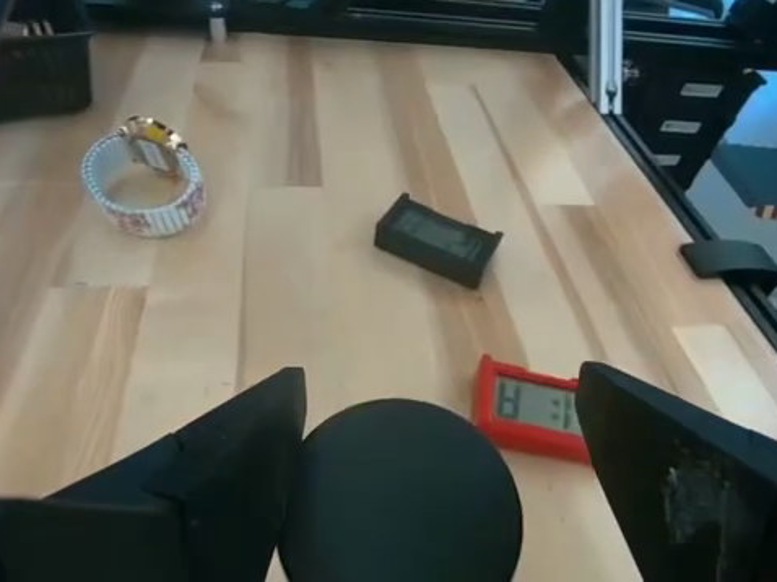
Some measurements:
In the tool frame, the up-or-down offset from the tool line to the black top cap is 1 cm down.
